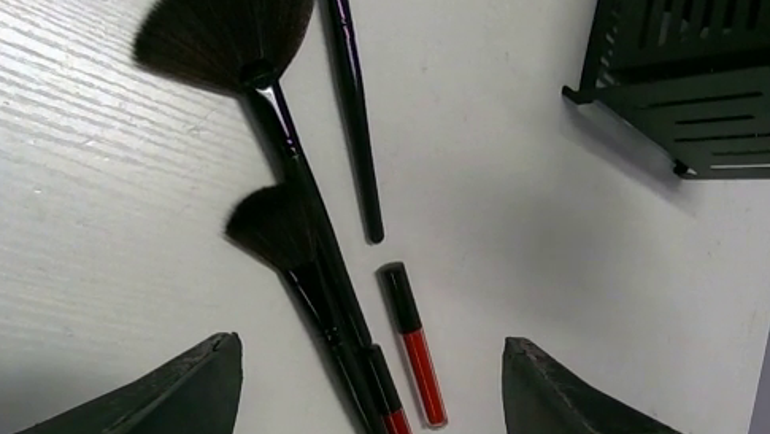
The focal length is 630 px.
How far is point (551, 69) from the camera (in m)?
0.407
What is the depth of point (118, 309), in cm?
25.1
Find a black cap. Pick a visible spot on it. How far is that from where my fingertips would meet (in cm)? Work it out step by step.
Where the fingertips would meet: at (368, 349), depth ≈ 14.9 cm
Black cap: at (394, 280), depth ≈ 33.3 cm
Forward = object depth - fingertip depth = 33.3 - 14.9 = 18.4 cm
Right of the fingertips ≈ 0.7 cm
Down from the fingertips ≈ -1.6 cm
Total distance = √(forward² + right² + down²) = √(18.4² + 0.7² + (-1.6)²) = 18.5 cm
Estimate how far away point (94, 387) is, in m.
0.249
